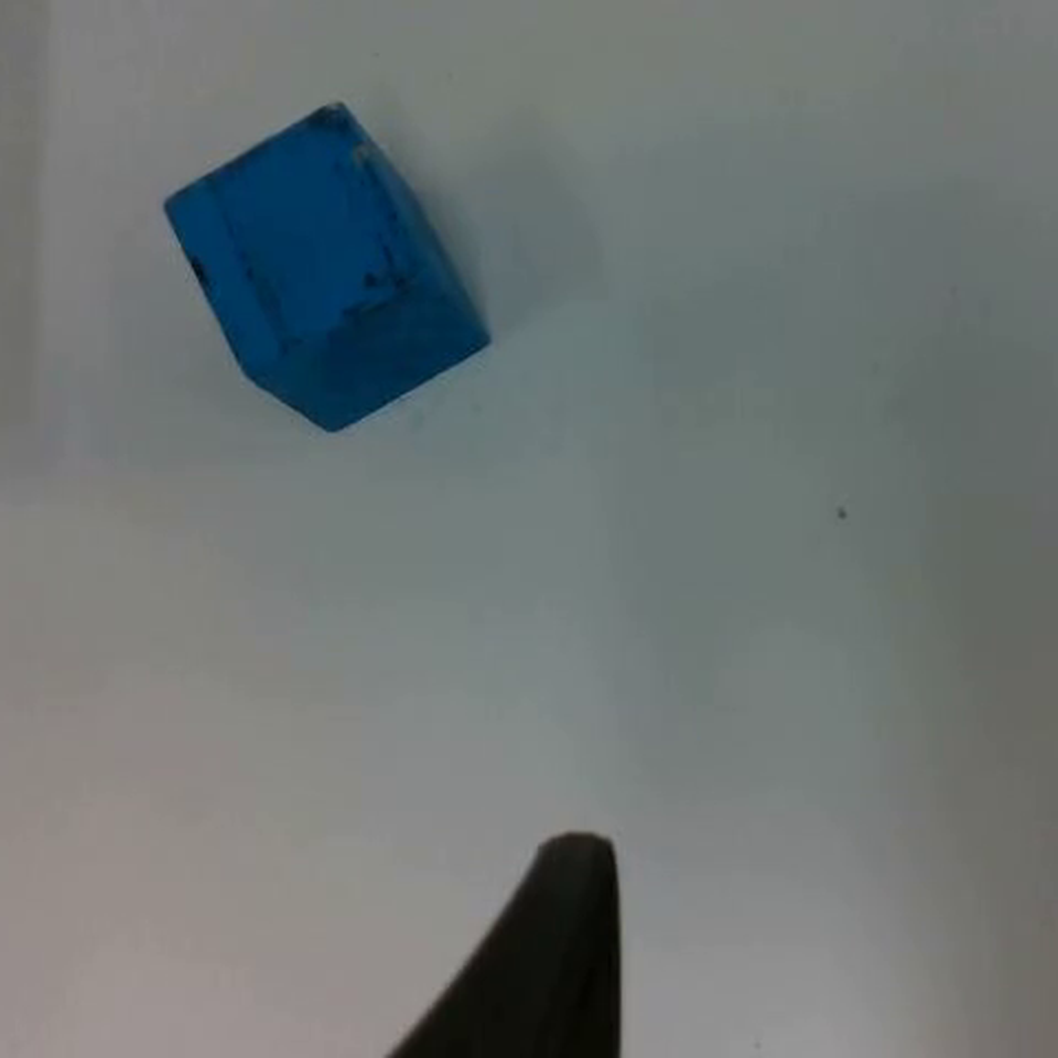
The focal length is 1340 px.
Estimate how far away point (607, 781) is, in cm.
32.5
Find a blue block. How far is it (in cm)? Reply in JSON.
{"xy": [327, 267], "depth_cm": 30.4}
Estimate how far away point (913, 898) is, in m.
0.310
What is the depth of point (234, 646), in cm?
34.6
